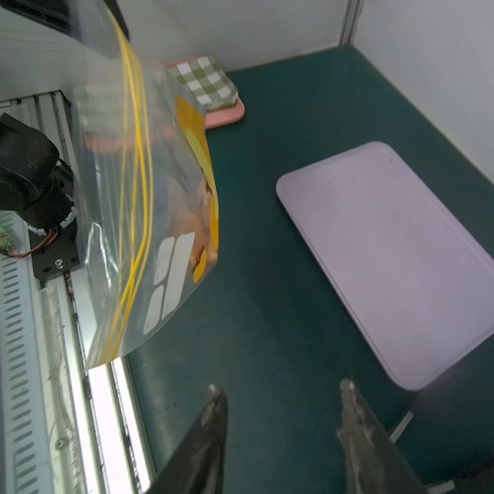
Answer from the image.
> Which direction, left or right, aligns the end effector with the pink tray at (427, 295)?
right
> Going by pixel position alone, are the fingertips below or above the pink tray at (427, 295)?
below
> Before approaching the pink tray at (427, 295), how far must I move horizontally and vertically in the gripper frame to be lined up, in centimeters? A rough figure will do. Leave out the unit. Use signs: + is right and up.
(23, -18)
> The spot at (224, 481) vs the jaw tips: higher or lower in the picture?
lower
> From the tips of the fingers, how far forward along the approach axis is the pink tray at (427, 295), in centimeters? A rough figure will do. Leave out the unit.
31
